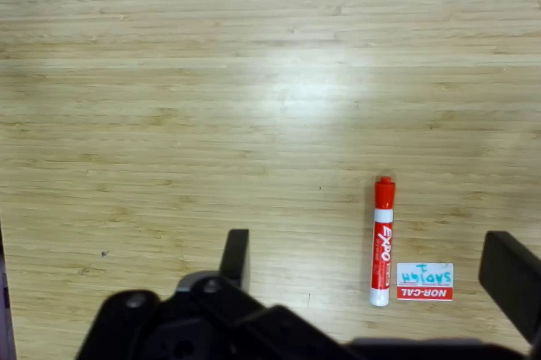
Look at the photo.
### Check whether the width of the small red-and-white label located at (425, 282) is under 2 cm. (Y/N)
N

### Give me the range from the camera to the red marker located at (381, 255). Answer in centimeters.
38.9 cm

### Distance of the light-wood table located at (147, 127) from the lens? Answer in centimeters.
42.4 cm

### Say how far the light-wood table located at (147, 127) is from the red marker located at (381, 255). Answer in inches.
10.1 in

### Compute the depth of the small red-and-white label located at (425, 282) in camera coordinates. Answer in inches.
16.0 in

